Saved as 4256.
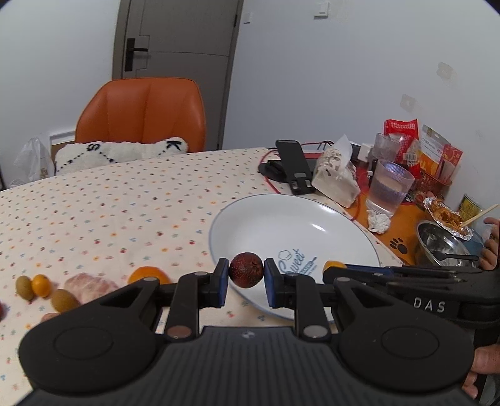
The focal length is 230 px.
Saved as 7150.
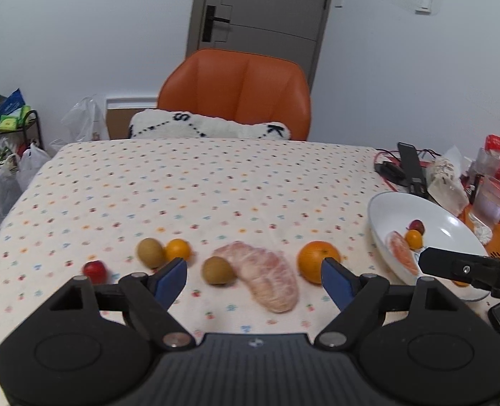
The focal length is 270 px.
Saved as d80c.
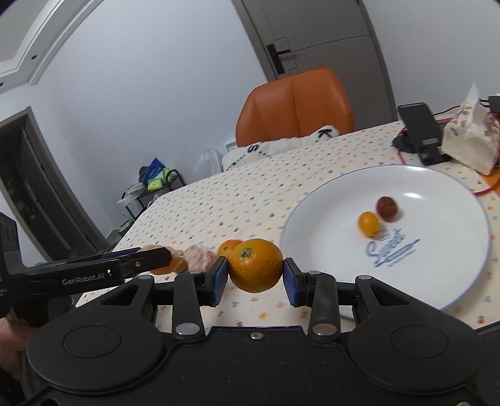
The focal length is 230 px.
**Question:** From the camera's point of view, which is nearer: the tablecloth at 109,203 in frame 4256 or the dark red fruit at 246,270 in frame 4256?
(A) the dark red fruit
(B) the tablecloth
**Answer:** A

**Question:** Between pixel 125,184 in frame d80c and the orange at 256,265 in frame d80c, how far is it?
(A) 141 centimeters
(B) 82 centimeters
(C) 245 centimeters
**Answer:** C

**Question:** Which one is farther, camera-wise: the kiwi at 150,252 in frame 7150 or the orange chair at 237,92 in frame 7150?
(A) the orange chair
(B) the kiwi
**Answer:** A

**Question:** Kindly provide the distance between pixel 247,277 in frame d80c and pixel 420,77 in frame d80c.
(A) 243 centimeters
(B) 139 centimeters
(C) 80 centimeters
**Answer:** B

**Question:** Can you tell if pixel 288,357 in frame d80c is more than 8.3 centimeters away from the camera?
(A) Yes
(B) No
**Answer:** B

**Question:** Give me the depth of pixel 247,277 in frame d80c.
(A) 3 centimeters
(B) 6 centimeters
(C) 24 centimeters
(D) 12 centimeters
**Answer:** D

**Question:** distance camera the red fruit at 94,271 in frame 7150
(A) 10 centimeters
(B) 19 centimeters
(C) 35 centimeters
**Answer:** B

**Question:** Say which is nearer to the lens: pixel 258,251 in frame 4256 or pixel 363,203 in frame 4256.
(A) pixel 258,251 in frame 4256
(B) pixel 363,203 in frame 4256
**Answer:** A

